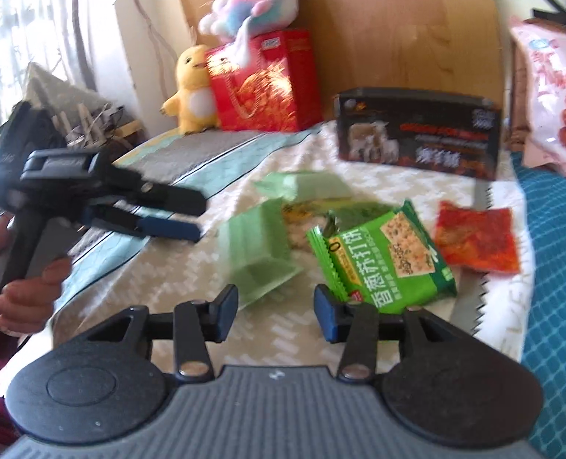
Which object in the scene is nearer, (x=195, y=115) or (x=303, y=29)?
(x=303, y=29)

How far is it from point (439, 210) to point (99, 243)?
0.365 metres

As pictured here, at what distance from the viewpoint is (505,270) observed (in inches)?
5.40

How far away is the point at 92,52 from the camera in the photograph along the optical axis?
2.273ft

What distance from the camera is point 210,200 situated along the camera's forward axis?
30.6cm

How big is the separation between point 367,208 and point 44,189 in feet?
0.744

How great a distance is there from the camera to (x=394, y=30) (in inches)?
13.74

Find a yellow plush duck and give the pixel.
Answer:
(193, 93)

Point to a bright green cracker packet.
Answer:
(385, 262)

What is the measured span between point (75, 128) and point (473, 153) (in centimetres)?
95.0

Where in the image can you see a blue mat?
(550, 284)

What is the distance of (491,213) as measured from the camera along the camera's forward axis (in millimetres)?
180

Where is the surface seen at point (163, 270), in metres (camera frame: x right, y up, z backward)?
(-0.101, -0.035, -0.215)

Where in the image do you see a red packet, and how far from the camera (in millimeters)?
[477, 240], 163 millimeters

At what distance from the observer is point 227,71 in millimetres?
488

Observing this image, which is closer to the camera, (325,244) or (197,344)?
(197,344)

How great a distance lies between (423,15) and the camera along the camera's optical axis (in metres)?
0.298

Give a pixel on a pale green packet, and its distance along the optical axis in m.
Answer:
(256,254), 0.152 m

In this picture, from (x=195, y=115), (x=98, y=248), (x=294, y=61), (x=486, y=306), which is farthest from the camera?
(x=195, y=115)

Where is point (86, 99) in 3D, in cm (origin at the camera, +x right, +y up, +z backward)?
(-59.0, 39.4, -59.9)

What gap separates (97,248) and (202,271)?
0.550 ft

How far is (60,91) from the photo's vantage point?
0.537 meters
